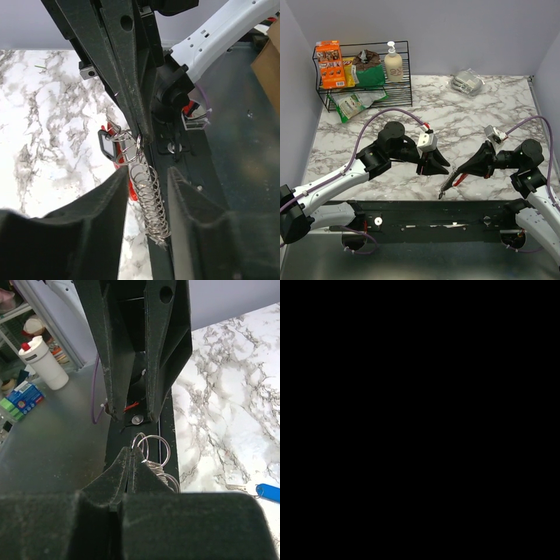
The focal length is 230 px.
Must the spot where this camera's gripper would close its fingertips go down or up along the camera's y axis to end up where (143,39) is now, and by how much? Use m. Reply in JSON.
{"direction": "up", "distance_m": 0.100}

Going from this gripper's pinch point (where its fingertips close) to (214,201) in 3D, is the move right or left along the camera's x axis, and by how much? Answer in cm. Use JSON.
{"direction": "right", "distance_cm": 13.5}

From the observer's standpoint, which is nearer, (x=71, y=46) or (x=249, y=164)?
(x=249, y=164)

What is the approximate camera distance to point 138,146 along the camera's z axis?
0.550 ft

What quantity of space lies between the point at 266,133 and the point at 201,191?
239 mm

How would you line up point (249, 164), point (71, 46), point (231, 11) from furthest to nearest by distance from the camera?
point (71, 46)
point (249, 164)
point (231, 11)

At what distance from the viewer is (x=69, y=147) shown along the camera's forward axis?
46.1 centimetres

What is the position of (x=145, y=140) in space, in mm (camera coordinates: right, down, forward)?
(4, 1, 168)

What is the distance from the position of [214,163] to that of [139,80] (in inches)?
13.78

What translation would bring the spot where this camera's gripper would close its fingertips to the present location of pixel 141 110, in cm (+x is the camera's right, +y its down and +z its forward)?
(-0.3, -4.1, 1.1)

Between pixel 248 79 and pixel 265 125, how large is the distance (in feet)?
0.531

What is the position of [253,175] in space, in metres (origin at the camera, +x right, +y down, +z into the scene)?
(0.237, 0.074, 0.457)

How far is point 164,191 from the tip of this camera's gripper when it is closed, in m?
0.291

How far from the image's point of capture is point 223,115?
1.779 ft

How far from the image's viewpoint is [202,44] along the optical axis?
0.381 metres

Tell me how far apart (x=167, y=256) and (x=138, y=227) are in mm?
66

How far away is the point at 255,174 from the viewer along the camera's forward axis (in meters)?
0.457

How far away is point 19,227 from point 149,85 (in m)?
0.170

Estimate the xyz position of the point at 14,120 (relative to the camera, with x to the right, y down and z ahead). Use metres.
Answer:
(-0.257, -0.039, 0.487)

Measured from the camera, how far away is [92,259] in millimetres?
64

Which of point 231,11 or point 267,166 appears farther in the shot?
point 267,166

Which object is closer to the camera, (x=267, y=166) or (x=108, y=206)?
(x=108, y=206)

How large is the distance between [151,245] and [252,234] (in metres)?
0.377

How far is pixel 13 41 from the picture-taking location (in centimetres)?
63.5

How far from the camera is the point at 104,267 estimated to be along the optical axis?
7.7 centimetres

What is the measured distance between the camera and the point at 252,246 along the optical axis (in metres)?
0.029

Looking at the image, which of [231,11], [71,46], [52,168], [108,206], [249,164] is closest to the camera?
[108,206]
